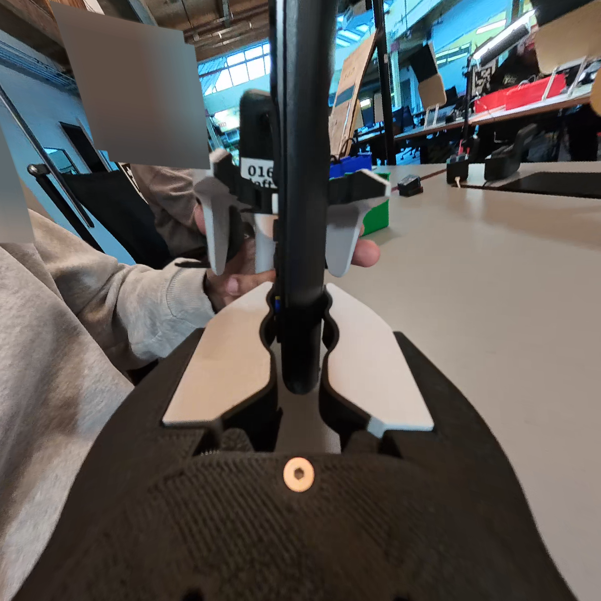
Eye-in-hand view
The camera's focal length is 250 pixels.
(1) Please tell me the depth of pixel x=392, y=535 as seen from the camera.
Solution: 4.3 centimeters
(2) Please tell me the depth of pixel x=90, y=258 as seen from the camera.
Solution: 32.0 centimeters
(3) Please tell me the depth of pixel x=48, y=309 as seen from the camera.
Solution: 22.6 centimeters
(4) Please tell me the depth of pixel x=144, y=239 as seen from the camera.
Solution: 103.5 centimeters
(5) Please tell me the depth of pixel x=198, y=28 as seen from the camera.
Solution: 433.4 centimeters
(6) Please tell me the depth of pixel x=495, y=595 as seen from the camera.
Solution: 3.8 centimeters
